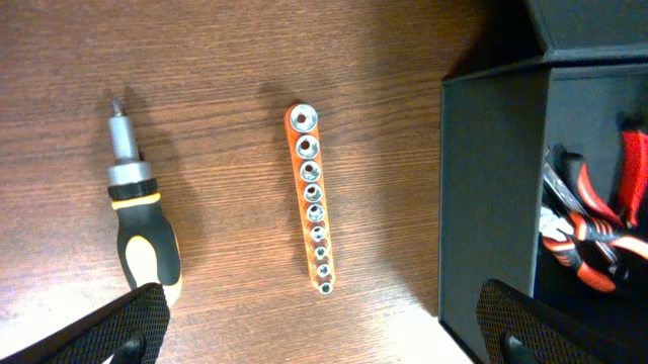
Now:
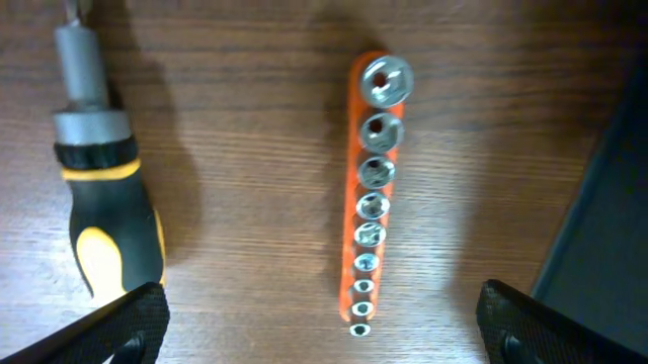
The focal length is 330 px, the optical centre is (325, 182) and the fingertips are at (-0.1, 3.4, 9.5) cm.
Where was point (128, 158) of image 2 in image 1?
[154, 190]
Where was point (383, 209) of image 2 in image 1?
[320, 194]
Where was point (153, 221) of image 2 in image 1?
[172, 233]
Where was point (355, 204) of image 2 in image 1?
[302, 194]
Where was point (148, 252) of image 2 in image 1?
[172, 253]
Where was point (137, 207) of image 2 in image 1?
[162, 222]
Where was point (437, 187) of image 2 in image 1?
[355, 180]
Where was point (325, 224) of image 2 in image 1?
[288, 220]
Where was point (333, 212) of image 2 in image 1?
[292, 210]
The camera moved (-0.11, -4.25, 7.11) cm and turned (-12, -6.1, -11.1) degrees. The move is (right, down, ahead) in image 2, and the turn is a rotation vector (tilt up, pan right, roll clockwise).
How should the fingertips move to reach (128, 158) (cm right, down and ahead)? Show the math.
Match in image 1: (154, 190)
Lens distortion: small
With the camera's turn undone = (154, 190) rotated by (12, 6.1, 11.1) degrees = (201, 92)
Parallax in x = 201 − 128 = 73 px
Pixels from centre = 201 − 325 = -124 px
Depth = (focal length × move right − pixels from centre × move ahead) / parallax = (330 × (-0.11) − (-124) × 7.11) / 73 = (-36.3 − (-881.64)) / 73 = 845.34 / 73 = 11.6 cm
Right of the camera = (x − centre x) × depth / focal length = (128 − 325) × 11.6 / 330 = -6.9 cm
Down from the camera = (y − centre y) × depth / focal length = (158 − 182) × 11.6 / 330 = -0.8 cm
Offset = (right, down, depth) − fingertips = (-6.9, -0.8, 11.6) − (-0.1, 3.4, 9.5) = (-6.8, -4.2, 2.1) cm
If I closed now, would that point be between the fingertips? no
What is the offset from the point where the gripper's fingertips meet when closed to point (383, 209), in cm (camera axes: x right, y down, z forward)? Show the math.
Match in image 1: (320, 194)
Lens distortion: small
With the camera's turn undone = (320, 194) rotated by (12, 6.1, 11.1) degrees = (360, 127)
Parallax in y = 127 − 209 = -82 px
Pixels from centre = 127 − 182 = -55 px
Depth = (focal length × move down − pixels from centre × move ahead) / parallax = (330 × (-4.25) − (-55) × 7.11) / (-82) = (-1402.5 − (-391.05)) / (-82) = -1011.45 / (-82) = 12.3 cm
Right of the camera = (x − centre x) × depth / focal length = (383 − 325) × 12.3 / 330 = 2.2 cm
Down from the camera = (y − centre y) × depth / focal length = (209 − 182) × 12.3 / 330 = 1.0 cm
Offset = (right, down, depth) − fingertips = (2.2, 1.0, 12.3) − (-0.1, 3.4, 9.5) = (2.3, -2.4, 2.8) cm
If I closed now, would that point be between the fingertips? no
